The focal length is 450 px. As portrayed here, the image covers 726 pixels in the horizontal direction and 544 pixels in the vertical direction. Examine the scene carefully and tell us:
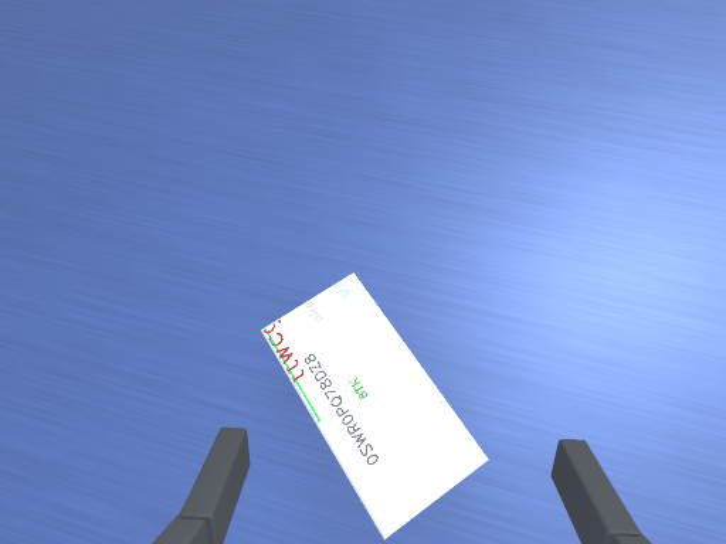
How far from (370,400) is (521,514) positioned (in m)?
0.08

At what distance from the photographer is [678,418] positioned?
187 mm

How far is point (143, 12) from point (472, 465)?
33.8 cm

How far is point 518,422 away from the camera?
189 millimetres

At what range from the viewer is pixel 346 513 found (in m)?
0.18

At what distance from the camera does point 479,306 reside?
0.690 ft

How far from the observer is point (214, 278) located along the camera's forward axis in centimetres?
22.2

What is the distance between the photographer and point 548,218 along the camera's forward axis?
22.7 centimetres

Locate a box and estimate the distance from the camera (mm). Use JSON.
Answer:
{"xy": [373, 404], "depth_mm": 146}

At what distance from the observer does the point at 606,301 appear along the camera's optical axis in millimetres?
209

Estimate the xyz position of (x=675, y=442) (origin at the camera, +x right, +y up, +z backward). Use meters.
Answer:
(0.127, -0.069, -0.184)

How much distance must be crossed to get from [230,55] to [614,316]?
263 mm

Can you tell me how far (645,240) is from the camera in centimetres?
22.1

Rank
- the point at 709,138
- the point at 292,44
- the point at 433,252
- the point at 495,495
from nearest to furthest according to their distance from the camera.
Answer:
the point at 495,495, the point at 433,252, the point at 709,138, the point at 292,44

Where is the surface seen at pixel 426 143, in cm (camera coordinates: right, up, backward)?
(3.5, 7.1, -24.9)

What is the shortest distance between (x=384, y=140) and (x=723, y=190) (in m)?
0.17

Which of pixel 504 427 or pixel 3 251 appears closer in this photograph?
pixel 504 427

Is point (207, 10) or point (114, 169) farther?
point (207, 10)
